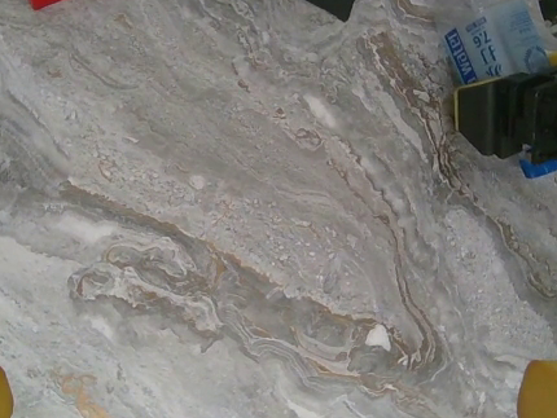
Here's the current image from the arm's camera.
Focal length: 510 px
point-to-point distance the spot at column 498, row 104–the spot at column 420, row 57 (centimeters)	9
the spot at column 444, row 133 ↔ the spot at column 539, row 277 distance (centimeters)	15
real distance the spot at column 298, row 311 to the spot at column 167, row 30 (centimeters)	23
farther from camera (the spot at column 420, row 57 vs the spot at column 498, row 104)	spot at column 420, row 57
which nearer the spot at column 444, row 133 vs the spot at column 167, row 30	spot at column 167, row 30
farther target (the spot at column 298, row 311, the spot at column 539, row 277)	spot at column 539, row 277
lens-to-spot at column 226, row 188 distance (centimeters)	36
